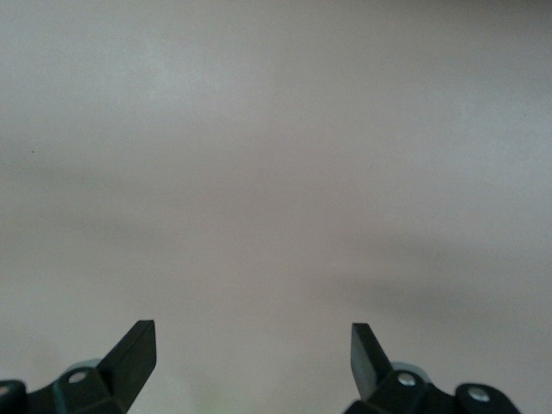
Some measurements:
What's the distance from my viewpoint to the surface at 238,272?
Approximately 57.2 cm.
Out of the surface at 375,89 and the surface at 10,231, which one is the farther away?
The surface at 10,231.
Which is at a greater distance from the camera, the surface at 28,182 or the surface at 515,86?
The surface at 28,182.
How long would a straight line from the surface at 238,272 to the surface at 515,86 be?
Approximately 51.4 cm.
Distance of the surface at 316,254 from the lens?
Approximately 55.6 cm.
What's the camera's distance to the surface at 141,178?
Approximately 55.2 cm.
